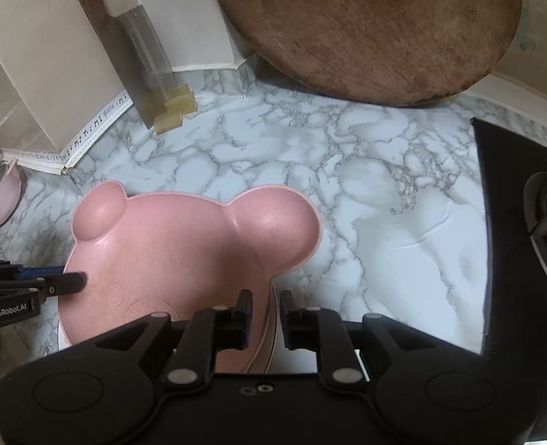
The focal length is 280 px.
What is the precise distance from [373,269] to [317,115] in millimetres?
226

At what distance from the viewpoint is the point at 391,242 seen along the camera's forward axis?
23.5 centimetres

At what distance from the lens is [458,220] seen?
0.236 m

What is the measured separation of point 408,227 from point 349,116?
0.594 ft

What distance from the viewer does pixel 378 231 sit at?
9.59 inches

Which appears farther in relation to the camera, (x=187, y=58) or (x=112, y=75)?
(x=187, y=58)

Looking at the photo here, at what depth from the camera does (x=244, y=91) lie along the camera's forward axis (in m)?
0.401

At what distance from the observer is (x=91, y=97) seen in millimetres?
305

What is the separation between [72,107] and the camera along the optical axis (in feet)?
0.921

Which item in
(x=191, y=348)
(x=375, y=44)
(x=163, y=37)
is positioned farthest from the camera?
(x=163, y=37)

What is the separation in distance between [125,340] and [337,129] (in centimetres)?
32.7

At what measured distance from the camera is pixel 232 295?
185 millimetres

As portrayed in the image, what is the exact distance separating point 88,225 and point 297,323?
24.0 cm

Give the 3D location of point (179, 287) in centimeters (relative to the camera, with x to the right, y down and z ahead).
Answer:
(-7.0, 4.9, 19.8)

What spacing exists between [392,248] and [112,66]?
434 mm

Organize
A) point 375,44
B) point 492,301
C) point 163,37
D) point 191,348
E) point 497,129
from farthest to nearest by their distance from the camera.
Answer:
point 163,37 → point 497,129 → point 375,44 → point 492,301 → point 191,348

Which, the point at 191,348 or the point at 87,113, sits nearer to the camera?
the point at 191,348

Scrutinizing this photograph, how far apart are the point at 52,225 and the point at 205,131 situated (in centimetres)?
26.9

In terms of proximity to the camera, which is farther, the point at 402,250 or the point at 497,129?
the point at 497,129

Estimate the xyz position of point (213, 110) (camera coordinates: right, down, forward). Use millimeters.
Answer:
(-91, -172, 399)

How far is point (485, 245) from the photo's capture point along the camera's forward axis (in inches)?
8.51

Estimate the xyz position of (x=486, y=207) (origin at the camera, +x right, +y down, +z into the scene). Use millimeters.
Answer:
(230, -18, 239)

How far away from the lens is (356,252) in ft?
0.769
